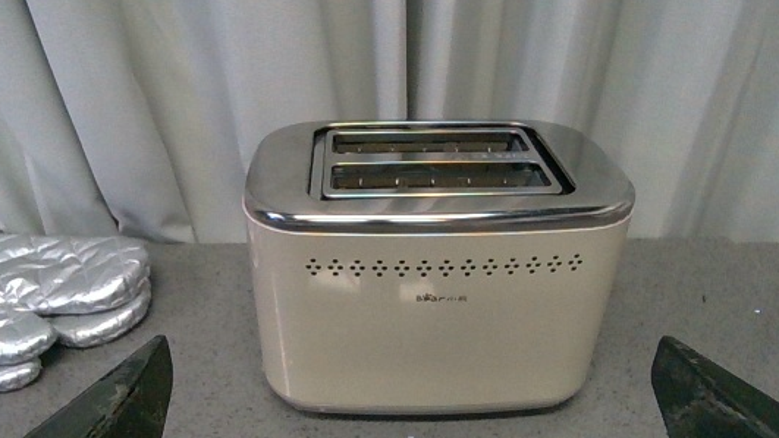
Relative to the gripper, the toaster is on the right.
